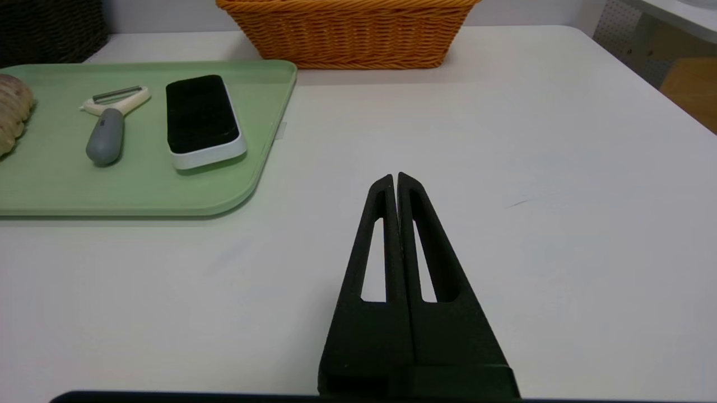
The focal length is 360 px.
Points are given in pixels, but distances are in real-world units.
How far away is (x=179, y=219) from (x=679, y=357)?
1.010 ft

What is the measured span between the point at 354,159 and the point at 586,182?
0.602 feet

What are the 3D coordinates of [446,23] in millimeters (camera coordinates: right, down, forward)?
(91, -195, 391)

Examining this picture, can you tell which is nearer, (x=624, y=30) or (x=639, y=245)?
(x=639, y=245)

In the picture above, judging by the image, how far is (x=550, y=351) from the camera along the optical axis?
0.184 meters

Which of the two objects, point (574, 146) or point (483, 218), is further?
point (574, 146)

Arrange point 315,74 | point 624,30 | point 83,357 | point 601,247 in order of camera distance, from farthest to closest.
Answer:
point 624,30 > point 315,74 > point 601,247 > point 83,357

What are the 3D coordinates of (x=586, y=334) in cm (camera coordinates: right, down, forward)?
(11.9, 6.9, 19.0)

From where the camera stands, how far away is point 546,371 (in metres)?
0.177

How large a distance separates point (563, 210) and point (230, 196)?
0.244 meters

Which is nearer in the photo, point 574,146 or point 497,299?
point 497,299

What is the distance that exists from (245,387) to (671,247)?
10.59 inches

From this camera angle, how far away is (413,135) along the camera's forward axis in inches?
13.09

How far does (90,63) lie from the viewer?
1.609 feet

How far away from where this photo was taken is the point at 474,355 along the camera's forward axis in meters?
0.067

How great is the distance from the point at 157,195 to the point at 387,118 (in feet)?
0.699

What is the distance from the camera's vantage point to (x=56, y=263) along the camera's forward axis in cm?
23.4

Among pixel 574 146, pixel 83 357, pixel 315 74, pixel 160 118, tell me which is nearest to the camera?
pixel 83 357

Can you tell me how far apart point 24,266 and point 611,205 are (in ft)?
1.315

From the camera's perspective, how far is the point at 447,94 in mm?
391

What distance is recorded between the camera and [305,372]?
180mm

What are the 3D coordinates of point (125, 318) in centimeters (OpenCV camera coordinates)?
(-13.4, 6.5, 20.4)

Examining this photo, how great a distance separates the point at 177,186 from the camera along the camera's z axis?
11.24 inches
